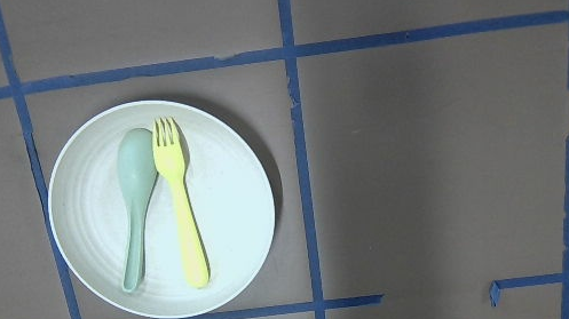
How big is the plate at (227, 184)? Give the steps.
Actual span ~ 19.5 cm
Opposite edges: (49, 209), (274, 209)
Apparent span = 274 - 49 = 225 px
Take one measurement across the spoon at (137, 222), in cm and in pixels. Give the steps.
Actual span ~ 14.5 cm
Opposite edges: (137, 129), (137, 287)
Apparent span = 287 - 129 = 158 px
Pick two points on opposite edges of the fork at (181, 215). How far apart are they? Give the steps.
Actual span ~ 15.6 cm
Opposite edges: (161, 118), (196, 287)
Apparent span = sqrt((196 - 161)**2 + (287 - 118)**2) = 173 px
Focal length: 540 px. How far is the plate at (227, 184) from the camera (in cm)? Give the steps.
Distance = focal length * actual span / apparent span = 540 * 19.5 / 225 = 46.8 cm
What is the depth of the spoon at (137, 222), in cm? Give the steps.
Distance = focal length * actual span / apparent span = 540 * 14.5 / 158 = 49.6 cm
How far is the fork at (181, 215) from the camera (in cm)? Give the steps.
Distance = focal length * actual span / apparent span = 540 * 15.6 / 173 = 48.7 cm
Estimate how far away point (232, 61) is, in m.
0.454
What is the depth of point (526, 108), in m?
0.464
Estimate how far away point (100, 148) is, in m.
0.472
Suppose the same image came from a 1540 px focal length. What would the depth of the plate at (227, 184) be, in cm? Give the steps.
Distance = focal length * actual span / apparent span = 1540 * 19.5 / 225 = 133.5 cm
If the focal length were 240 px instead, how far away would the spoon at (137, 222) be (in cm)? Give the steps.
Distance = focal length * actual span / apparent span = 240 * 14.5 / 158 = 22.0 cm
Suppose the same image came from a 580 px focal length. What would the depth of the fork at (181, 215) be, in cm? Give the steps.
Distance = focal length * actual span / apparent span = 580 * 15.6 / 173 = 52.3 cm
